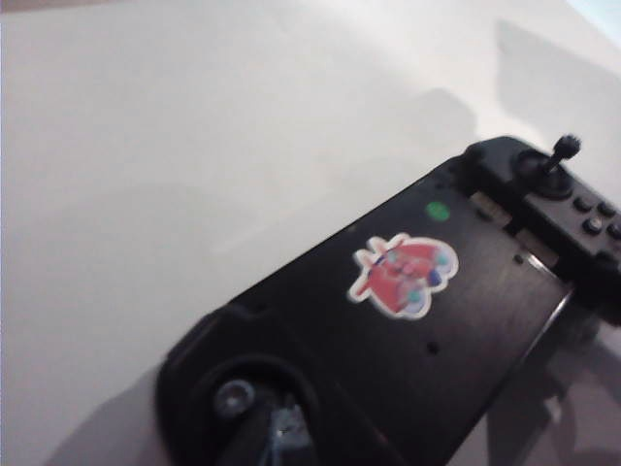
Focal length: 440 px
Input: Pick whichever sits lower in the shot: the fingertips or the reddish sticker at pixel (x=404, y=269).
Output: The fingertips are lower in the shot.
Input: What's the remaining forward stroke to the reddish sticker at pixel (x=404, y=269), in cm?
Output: 8 centimetres more.
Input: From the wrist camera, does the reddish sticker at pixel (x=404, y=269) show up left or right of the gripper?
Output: Right, no doubt.
